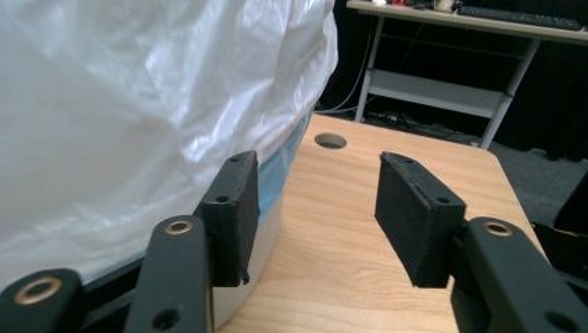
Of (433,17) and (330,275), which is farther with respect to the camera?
(433,17)

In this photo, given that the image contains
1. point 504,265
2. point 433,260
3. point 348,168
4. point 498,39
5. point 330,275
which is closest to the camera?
point 504,265

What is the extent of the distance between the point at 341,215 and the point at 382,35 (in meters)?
1.587

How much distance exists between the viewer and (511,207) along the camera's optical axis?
0.362m

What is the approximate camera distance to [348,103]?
202.3 centimetres

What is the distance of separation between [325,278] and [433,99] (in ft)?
5.586

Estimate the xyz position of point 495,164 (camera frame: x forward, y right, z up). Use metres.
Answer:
(0.447, 0.302, 0.003)

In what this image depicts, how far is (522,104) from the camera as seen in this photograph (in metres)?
1.715

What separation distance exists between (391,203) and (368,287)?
18.8 cm

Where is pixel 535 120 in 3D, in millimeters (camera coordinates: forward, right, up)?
(1741, 1412, 270)

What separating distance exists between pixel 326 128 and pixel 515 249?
0.441 metres

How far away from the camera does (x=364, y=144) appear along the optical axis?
46.1 centimetres

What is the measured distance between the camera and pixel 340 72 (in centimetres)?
197.8

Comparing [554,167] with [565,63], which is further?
[554,167]

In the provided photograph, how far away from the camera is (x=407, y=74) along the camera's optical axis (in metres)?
1.751

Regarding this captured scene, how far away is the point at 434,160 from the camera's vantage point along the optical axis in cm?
44.1

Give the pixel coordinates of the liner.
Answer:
(139, 104)

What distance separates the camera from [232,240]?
7.3cm
